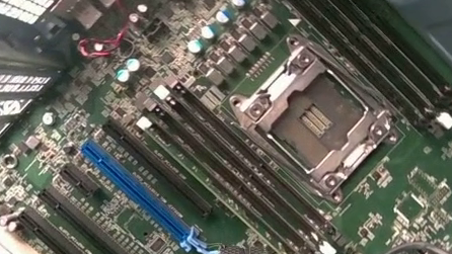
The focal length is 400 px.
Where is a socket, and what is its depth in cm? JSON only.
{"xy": [312, 119], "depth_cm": 27.2}
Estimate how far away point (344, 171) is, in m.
0.272
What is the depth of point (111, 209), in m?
0.271
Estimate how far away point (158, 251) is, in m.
0.274
